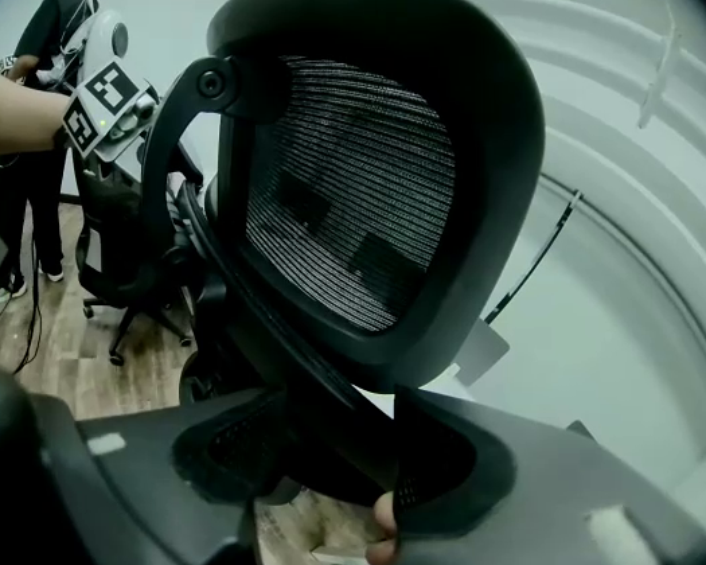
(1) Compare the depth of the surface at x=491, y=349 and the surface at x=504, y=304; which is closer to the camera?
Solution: The surface at x=491, y=349.
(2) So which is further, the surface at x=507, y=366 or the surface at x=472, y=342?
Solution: The surface at x=507, y=366.
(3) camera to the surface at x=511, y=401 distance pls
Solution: Approximately 77 centimetres.
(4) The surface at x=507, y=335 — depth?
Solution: Approximately 83 centimetres.
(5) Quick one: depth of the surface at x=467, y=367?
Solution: Approximately 68 centimetres.
